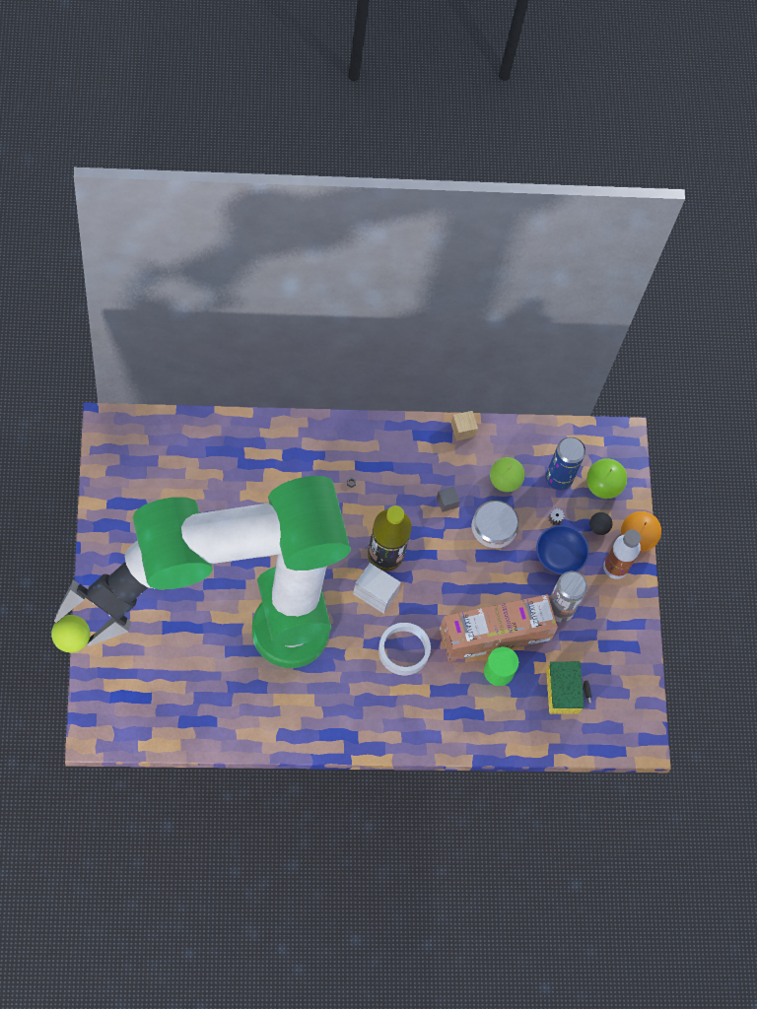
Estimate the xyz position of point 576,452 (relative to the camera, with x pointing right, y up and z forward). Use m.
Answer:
(0.360, 0.094, 3.558)

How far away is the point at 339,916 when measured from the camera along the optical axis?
4.07 metres

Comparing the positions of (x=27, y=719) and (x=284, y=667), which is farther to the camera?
(x=27, y=719)

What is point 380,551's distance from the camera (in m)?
3.50

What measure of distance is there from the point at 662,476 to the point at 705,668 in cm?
46.9

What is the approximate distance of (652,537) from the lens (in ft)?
11.77

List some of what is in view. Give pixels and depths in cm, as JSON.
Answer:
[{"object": "block", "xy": [464, 426], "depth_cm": 366.6}]

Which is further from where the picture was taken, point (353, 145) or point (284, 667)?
point (353, 145)

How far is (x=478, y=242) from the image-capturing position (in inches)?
143.82

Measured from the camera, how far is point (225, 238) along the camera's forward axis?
3.63 meters

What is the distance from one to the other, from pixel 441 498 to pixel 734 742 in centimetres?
109.2

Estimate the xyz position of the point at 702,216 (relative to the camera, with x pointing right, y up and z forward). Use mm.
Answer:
(797, 710, 4806)

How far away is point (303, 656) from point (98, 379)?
1.00 metres

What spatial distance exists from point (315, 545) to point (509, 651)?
636 millimetres

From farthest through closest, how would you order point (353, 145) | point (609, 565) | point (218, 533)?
point (353, 145)
point (609, 565)
point (218, 533)

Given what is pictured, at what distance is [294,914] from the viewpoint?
13.332ft

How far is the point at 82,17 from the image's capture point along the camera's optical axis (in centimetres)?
487.3

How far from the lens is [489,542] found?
141.37 inches
